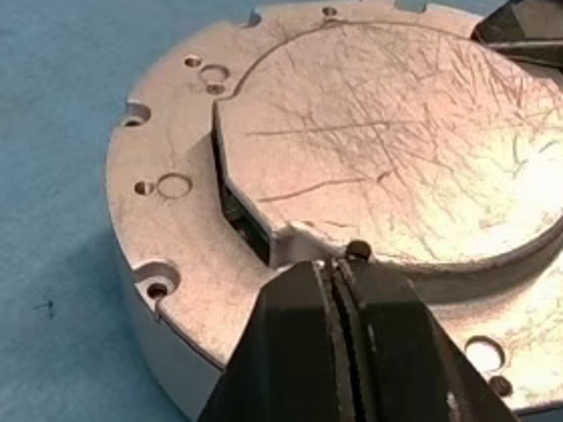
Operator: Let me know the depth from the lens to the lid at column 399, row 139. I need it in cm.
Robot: 12.5 cm
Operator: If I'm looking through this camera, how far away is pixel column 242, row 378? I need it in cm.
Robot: 7.5 cm
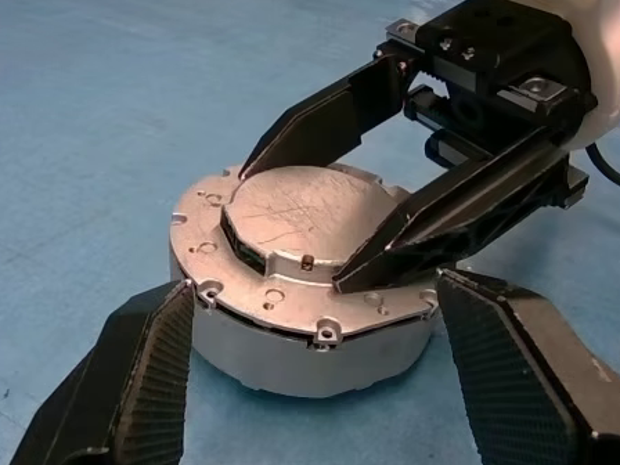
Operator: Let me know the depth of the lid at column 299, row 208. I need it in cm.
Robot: 17.6 cm
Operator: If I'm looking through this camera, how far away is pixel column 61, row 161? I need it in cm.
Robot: 24.9 cm
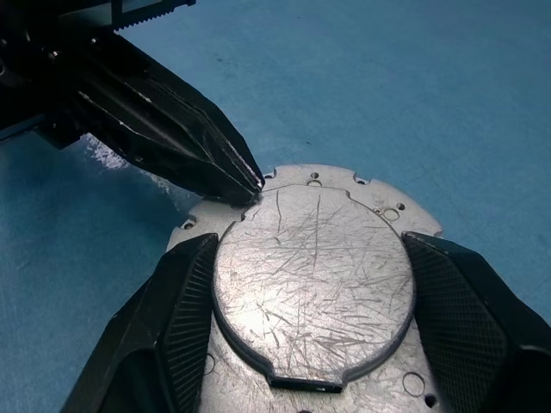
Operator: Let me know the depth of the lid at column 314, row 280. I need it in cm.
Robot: 9.0 cm
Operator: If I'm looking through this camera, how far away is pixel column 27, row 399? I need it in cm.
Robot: 10.8 cm
